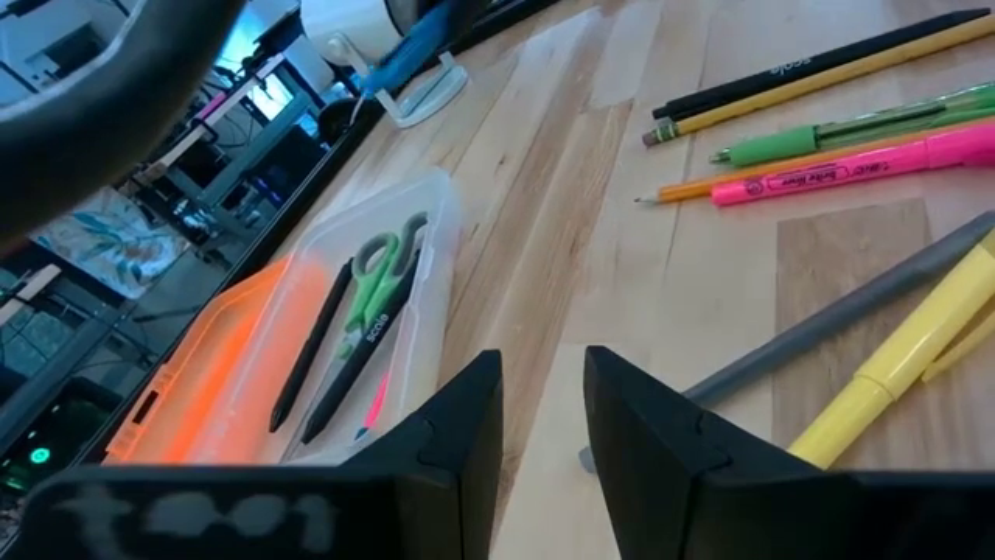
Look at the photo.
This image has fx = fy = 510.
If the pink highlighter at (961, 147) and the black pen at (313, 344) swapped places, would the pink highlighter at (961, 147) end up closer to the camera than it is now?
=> no
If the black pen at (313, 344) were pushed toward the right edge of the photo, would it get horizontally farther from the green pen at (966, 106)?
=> no
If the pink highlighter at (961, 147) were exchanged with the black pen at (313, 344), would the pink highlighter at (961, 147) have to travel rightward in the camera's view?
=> no
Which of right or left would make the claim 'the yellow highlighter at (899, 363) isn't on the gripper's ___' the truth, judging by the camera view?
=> left
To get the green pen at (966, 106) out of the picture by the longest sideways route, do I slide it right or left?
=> left
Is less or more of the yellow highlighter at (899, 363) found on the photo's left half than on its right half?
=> less
